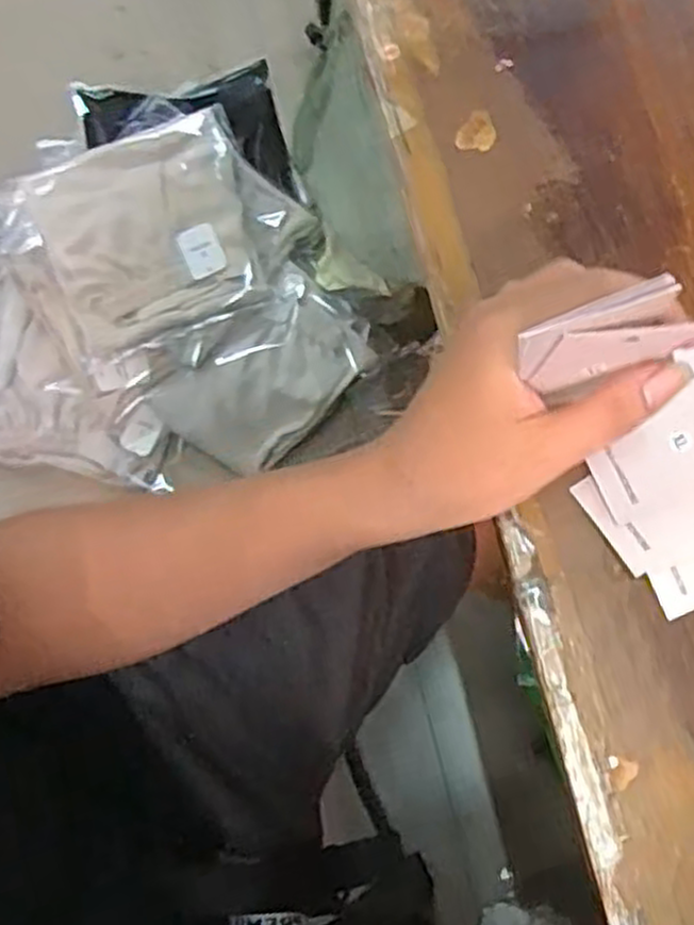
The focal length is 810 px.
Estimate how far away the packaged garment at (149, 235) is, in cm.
106.1
